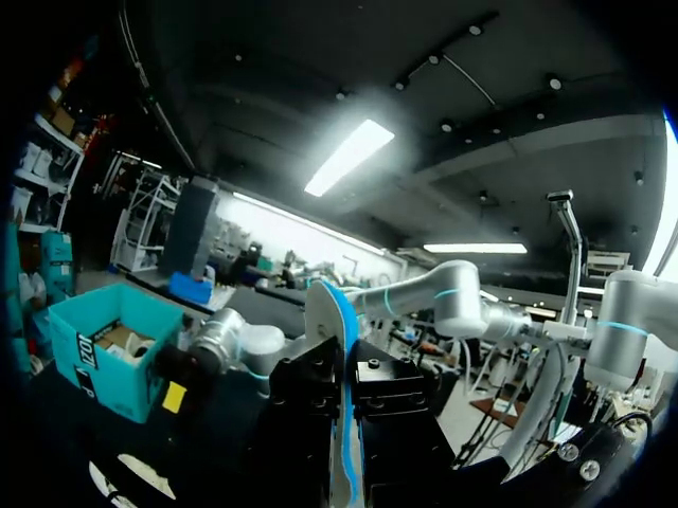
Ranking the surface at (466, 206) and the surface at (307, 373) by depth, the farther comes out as the surface at (466, 206).
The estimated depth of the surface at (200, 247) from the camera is 1.58 m.
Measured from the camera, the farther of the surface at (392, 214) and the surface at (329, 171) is the surface at (392, 214).
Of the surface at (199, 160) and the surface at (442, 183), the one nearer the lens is the surface at (442, 183).
